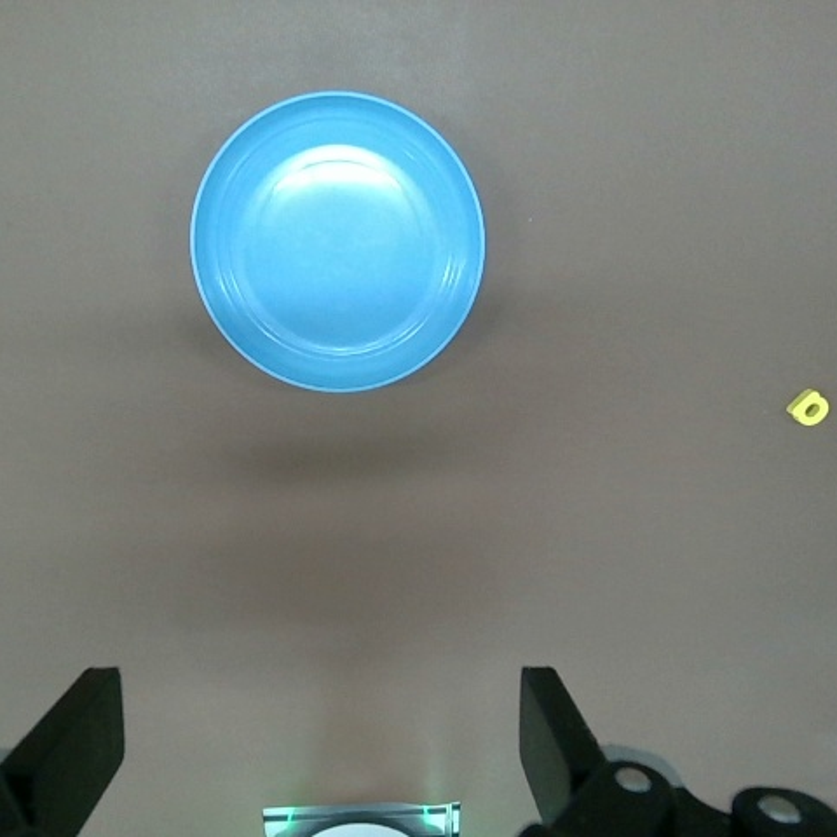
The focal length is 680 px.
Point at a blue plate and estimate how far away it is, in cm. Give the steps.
Location: (339, 227)
Endpoints: (232, 136), (442, 346)
Span in the image = √((442 − 232)² + (346 − 136)²) = 297 px
Real span ≈ 19.6 cm
Depth = focal length × real span ÷ span in the image = 680 × 19.6 ÷ 297 = 44.9 cm
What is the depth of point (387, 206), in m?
0.463
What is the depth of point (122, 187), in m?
0.458
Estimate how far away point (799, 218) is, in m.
0.479
